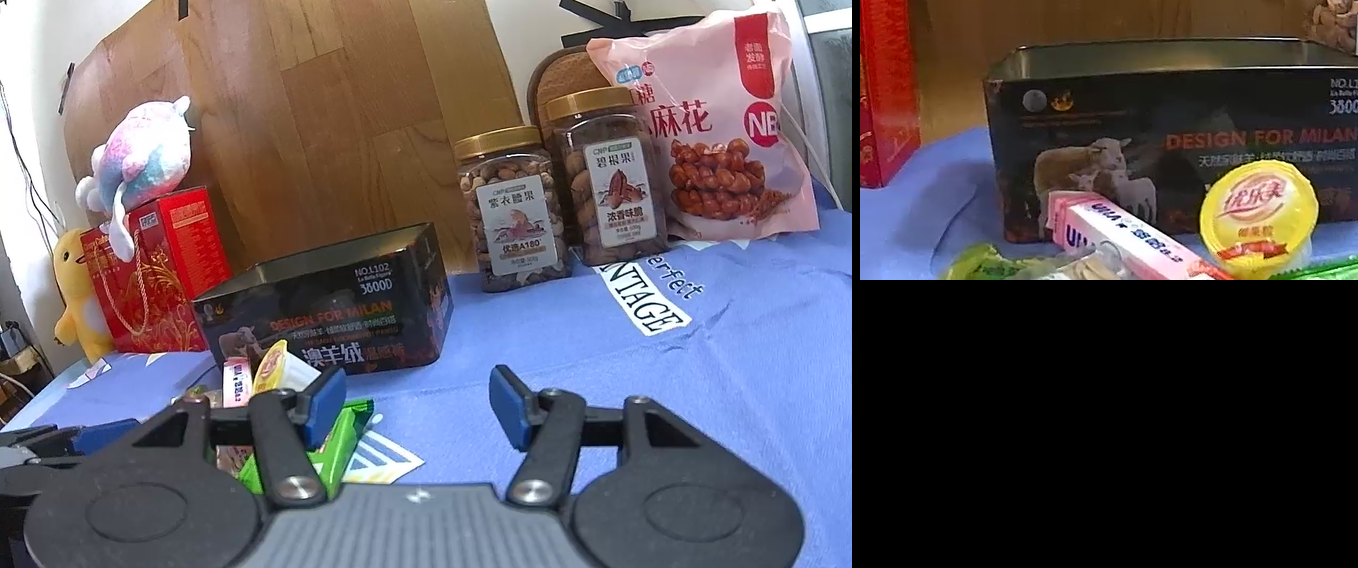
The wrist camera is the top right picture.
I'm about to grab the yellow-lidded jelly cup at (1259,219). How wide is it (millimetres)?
Just about 47 mm.
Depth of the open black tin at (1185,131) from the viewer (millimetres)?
251 mm, roughly.
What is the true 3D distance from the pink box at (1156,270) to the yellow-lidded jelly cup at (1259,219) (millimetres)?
About 44 mm apart.
